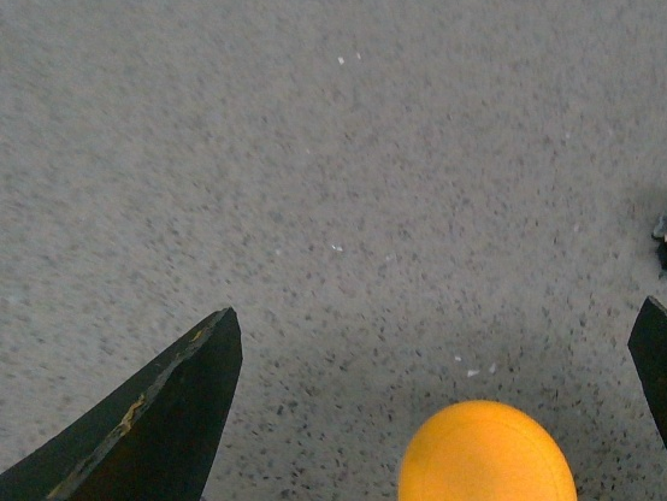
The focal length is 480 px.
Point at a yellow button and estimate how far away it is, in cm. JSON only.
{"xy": [487, 453], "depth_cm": 10.3}
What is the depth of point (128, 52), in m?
0.31
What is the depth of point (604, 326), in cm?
19.8
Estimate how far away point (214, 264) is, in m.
0.22
